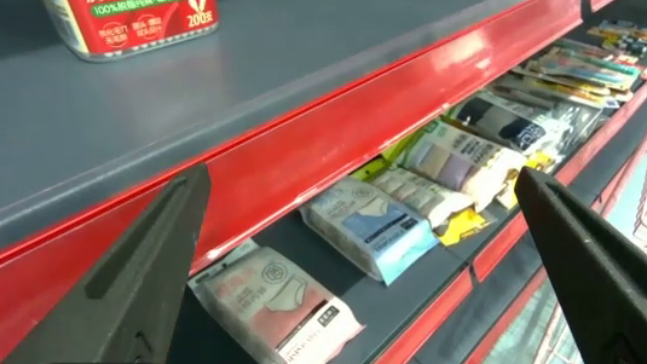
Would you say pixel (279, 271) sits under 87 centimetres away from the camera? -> Yes
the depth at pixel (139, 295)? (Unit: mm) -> Approx. 83 millimetres
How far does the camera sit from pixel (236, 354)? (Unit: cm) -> Approx. 52.1 centimetres
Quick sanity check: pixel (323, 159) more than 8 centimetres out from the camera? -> Yes
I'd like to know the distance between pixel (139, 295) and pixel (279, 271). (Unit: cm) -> Approx. 49.9 centimetres
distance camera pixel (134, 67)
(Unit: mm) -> Approx. 212 millimetres
